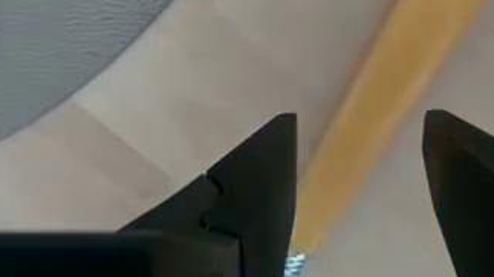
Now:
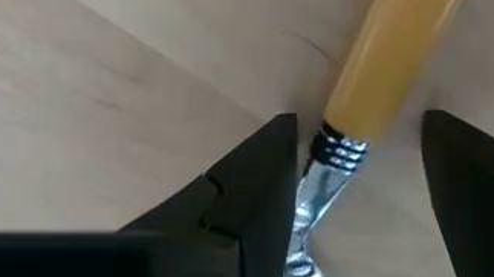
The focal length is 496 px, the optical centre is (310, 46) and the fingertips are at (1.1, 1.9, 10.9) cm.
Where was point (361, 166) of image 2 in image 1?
[303, 270]
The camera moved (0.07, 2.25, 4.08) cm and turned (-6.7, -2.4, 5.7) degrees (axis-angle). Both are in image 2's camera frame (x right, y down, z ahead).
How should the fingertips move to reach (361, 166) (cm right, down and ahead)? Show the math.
In image 1: (303, 270)
Lens distortion: small, but there's too little parallax to triangulate reliably
Depth ≈ 11.1 cm
Right of the camera = (x - centre x) · depth / focal length = (361 - 310) · 11.1 / 496 = 1.1 cm
Down from the camera = (y - centre y) · depth / focal length = (166 - 46) · 11.1 / 496 = 2.7 cm
From the fingertips = (right, down, depth) - fingertips = (1.1, 2.7, 11.1) - (1.1, 1.9, 10.9) = (0.0, 0.8, 0.2) cm
Would closing now pinch that exact spot? yes
